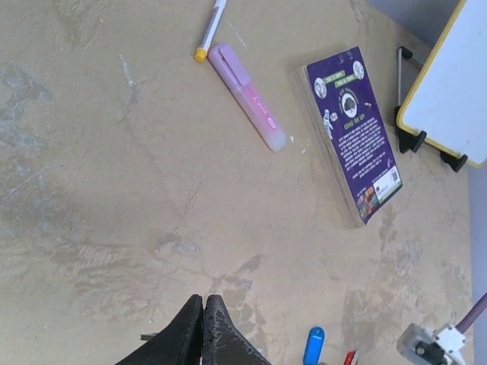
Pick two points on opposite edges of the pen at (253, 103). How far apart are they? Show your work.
True span ≈ 11.9 cm
Opposite edges: (215, 45), (282, 147)
Span in the image = √((282 - 215)² + (147 - 45)²) = 122 px
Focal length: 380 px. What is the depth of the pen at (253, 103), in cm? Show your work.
Depth = focal length × true span / span in the image = 380 × 11.9 / 122 = 37.1 cm
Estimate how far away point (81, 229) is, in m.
0.29
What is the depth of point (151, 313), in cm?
31.8
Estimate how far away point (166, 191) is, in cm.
33.1
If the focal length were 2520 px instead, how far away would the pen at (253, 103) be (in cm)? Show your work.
Depth = focal length × true span / span in the image = 2520 × 11.9 / 122 = 245.8 cm
